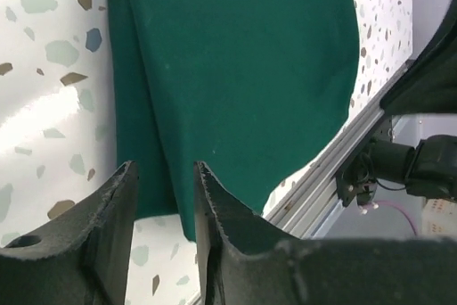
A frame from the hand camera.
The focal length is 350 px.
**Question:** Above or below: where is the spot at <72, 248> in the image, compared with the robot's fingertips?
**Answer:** below

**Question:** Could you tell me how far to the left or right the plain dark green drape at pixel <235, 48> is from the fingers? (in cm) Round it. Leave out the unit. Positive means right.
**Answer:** 5

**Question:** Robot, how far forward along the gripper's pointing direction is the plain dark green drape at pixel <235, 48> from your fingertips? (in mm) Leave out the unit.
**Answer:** 122

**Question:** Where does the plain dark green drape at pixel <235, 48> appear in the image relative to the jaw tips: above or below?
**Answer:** above

